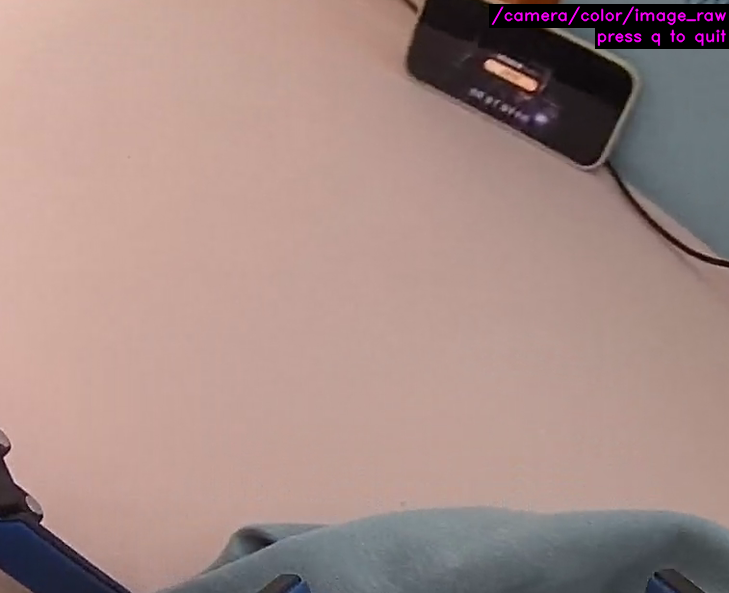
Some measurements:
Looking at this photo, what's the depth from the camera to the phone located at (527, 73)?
42.4cm

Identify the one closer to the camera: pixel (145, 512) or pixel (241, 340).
pixel (145, 512)

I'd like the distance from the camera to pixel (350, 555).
18.2cm

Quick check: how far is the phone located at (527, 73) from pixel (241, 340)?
25.2cm

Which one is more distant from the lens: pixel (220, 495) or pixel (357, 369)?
pixel (357, 369)

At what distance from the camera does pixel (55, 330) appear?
28.5cm

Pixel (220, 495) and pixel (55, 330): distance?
10.7cm

